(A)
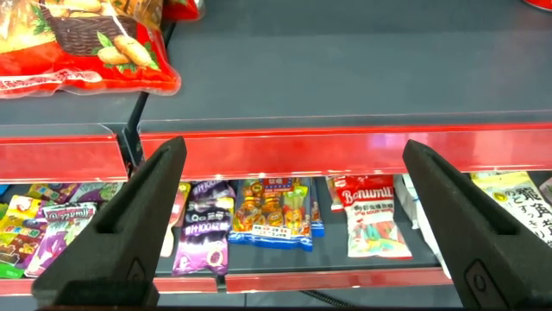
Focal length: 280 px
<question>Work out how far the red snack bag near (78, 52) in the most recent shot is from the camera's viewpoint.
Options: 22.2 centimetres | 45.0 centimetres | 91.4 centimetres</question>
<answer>22.2 centimetres</answer>
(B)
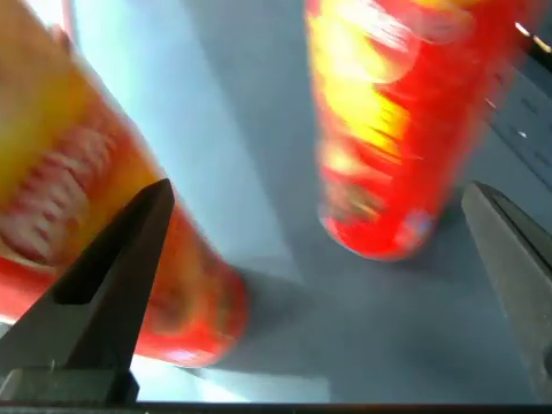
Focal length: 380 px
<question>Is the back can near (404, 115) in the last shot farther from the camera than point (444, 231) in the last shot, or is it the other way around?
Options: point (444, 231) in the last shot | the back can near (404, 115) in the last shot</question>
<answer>point (444, 231) in the last shot</answer>
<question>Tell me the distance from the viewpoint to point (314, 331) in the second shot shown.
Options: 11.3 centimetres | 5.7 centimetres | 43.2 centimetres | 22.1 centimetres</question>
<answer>22.1 centimetres</answer>
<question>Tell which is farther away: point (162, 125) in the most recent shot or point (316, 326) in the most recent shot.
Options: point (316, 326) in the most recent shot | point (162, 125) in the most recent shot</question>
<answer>point (162, 125) in the most recent shot</answer>
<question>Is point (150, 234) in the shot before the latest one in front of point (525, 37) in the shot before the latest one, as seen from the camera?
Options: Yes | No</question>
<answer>Yes</answer>
